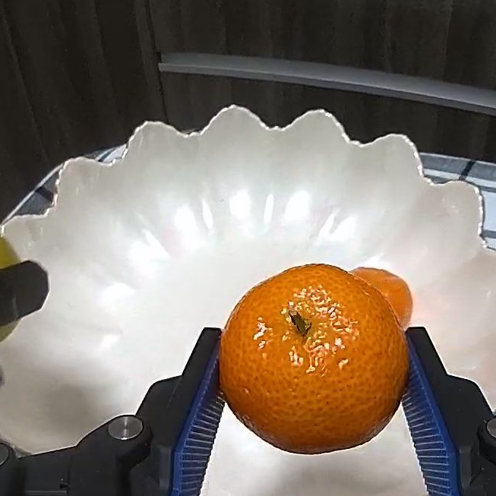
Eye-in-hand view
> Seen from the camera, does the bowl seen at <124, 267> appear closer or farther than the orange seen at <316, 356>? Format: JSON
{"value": "farther"}
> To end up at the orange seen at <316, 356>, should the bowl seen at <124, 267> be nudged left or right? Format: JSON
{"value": "right"}
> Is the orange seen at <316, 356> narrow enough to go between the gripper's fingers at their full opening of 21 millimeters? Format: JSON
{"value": false}
